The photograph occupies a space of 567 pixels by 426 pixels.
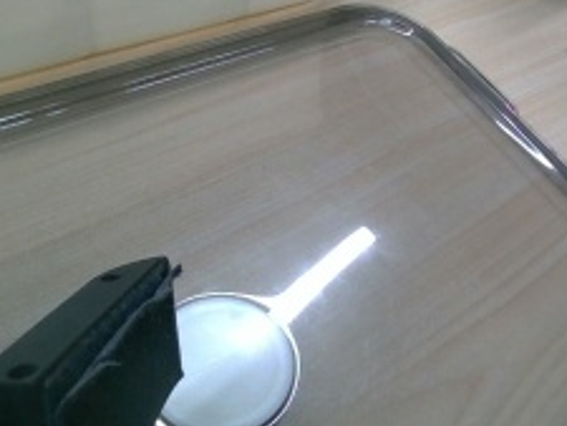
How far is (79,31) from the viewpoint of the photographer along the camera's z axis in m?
0.18

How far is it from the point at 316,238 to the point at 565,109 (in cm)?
13.9

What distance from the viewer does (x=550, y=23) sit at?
0.26m

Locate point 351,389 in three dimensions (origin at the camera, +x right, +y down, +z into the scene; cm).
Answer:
(1.8, 4.7, 14.3)

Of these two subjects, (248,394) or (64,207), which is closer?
(248,394)

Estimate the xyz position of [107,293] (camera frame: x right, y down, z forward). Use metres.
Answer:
(-0.025, 0.012, 0.082)

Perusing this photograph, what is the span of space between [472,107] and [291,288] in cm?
11.4

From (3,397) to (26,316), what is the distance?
0.286 feet

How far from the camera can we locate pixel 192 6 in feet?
0.64

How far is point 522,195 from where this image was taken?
0.637ft

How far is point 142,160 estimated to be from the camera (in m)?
0.17

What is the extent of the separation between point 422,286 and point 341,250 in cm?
2.7

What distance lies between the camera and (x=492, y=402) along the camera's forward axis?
147 millimetres

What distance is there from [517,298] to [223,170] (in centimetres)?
10.3

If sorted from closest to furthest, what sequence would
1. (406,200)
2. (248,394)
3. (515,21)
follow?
(248,394), (406,200), (515,21)

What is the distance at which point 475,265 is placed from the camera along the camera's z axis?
17.2cm

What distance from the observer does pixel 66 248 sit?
0.503 feet

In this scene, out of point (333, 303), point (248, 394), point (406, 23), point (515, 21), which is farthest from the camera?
point (515, 21)

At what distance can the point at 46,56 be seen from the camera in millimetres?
179

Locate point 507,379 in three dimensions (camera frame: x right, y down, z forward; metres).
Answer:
(0.066, 0.049, 0.151)

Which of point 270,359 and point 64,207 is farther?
point 64,207

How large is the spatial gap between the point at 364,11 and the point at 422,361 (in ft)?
0.50

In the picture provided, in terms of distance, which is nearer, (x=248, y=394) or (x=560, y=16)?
(x=248, y=394)
